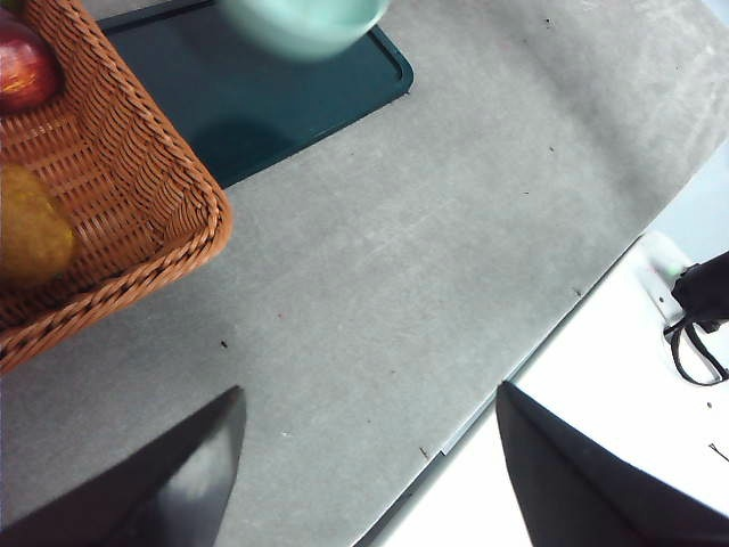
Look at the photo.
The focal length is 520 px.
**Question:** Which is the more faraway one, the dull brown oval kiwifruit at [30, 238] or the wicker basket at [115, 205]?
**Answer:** wicker basket

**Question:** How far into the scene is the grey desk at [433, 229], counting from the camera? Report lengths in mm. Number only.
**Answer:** 447

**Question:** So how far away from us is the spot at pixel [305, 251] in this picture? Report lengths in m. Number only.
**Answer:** 0.395

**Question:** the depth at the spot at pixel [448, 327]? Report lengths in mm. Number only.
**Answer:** 415

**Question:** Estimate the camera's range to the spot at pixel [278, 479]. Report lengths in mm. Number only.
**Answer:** 328

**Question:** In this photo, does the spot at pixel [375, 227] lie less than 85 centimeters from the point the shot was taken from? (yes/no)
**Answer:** Yes

